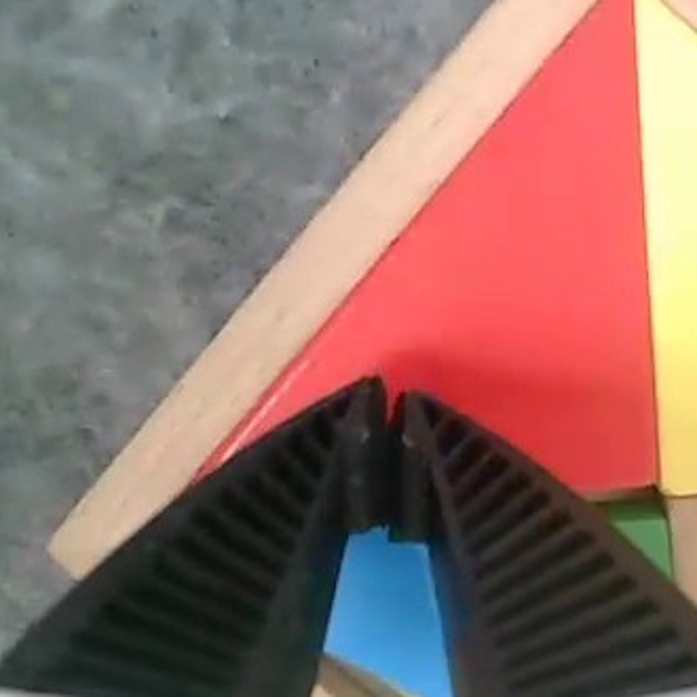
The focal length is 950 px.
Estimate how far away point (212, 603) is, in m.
0.090
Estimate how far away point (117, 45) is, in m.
0.134
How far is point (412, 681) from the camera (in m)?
0.135
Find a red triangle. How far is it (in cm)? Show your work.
Location: (505, 305)
Endpoints: (412, 223), (654, 428)
Apparent size = √((654 − 412)² + (428 − 223)²) = 317 px
Real size ≈ 4.4 cm
Depth = focal length × real size ÷ apparent size = 950 × 4.4 ÷ 317 = 13.2 cm
